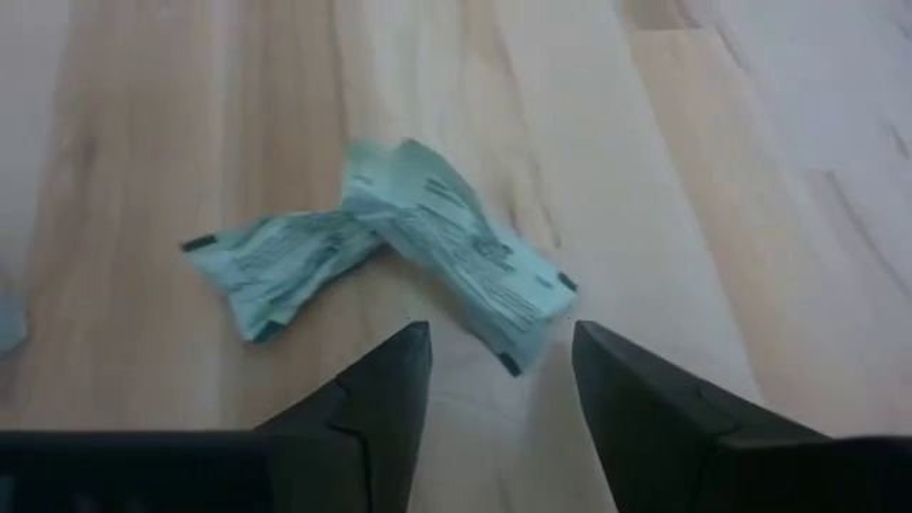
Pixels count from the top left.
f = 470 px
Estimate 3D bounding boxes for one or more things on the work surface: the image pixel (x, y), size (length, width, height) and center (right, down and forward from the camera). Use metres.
1. light green paper packet: [408, 194], [0.066, 0.026, 0.020], [-0.002, -0.003, 0.112] m

